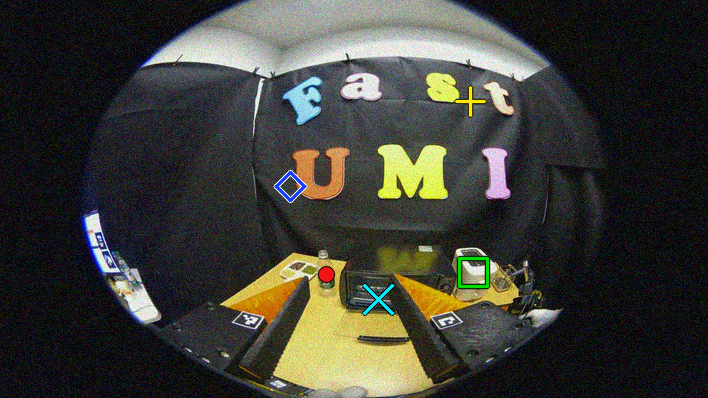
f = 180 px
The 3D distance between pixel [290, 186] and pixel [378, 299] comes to 76 cm.
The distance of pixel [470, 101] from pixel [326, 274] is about 116 cm.
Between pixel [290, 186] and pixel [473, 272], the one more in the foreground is pixel [473, 272].
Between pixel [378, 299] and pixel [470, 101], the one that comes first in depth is pixel [378, 299].
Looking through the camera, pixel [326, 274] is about 53 cm away.
